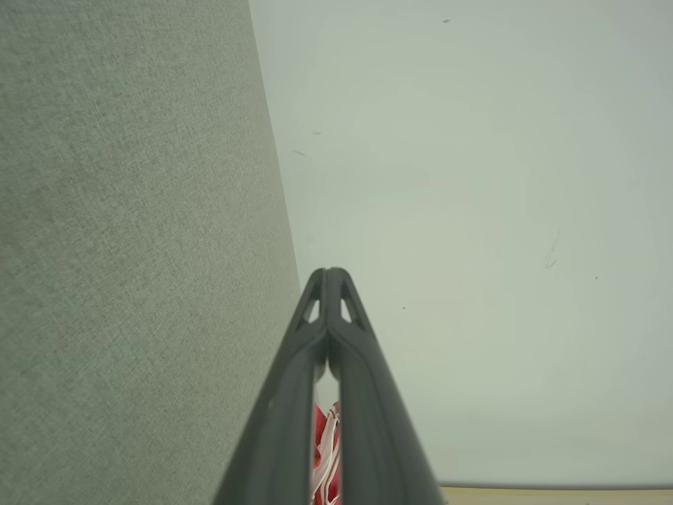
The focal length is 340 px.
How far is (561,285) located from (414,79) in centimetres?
41.2

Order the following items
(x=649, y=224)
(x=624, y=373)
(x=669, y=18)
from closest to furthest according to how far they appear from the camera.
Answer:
(x=669, y=18) < (x=649, y=224) < (x=624, y=373)

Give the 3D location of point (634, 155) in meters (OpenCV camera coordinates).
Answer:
(0.422, -0.138, 0.488)

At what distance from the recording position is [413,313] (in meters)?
0.640

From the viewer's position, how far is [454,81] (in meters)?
0.498

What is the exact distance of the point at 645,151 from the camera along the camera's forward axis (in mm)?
484

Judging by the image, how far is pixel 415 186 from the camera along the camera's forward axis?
0.553 metres

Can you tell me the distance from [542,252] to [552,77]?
0.259 meters

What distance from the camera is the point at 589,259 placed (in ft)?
1.825

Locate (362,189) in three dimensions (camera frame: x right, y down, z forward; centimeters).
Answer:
(4.2, -10.4, 56.7)

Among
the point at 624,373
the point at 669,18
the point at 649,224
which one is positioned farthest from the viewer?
the point at 624,373

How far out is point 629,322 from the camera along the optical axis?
0.593 m

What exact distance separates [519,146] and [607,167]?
128mm

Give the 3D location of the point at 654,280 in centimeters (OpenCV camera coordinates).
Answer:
(51.8, 4.5, 55.3)

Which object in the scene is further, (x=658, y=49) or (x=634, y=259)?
(x=634, y=259)

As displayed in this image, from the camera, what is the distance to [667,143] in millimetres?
473

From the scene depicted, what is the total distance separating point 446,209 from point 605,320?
352mm

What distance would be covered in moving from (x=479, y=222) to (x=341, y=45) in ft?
1.109

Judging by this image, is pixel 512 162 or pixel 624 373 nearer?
pixel 512 162

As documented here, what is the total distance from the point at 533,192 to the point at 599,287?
8.35 inches

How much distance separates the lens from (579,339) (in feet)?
2.033

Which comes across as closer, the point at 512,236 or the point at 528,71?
the point at 528,71

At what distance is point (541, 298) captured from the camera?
0.597 m
